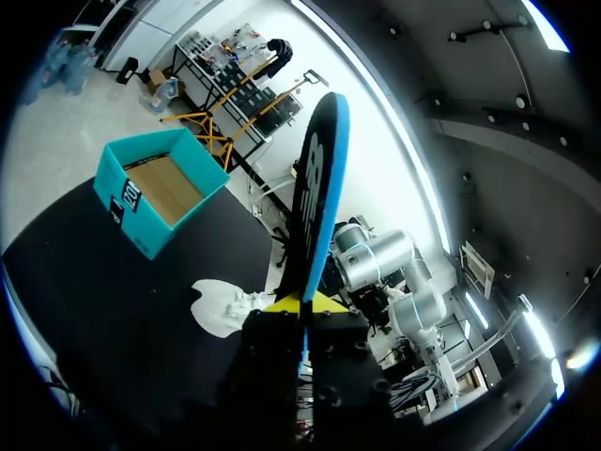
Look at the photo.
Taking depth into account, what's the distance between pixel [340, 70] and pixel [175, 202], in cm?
332.9
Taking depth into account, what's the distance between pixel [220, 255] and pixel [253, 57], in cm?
286.3
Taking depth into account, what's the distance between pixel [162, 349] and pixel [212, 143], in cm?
290.9
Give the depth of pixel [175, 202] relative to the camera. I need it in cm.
57.9
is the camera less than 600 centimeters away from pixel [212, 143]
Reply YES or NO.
YES
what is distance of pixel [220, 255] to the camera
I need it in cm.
65.6
